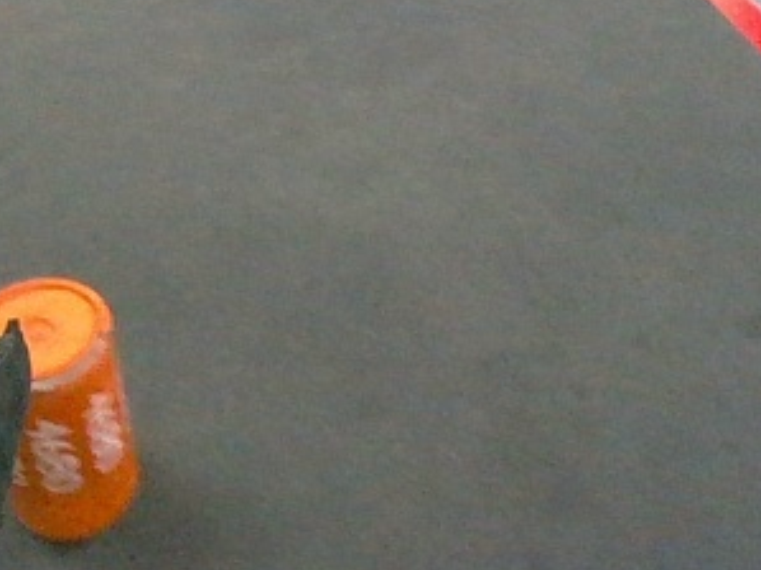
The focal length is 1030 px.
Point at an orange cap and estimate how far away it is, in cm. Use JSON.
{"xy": [59, 408], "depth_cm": 30.7}
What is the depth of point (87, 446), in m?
0.324
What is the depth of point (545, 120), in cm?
56.9
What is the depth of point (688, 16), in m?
0.677
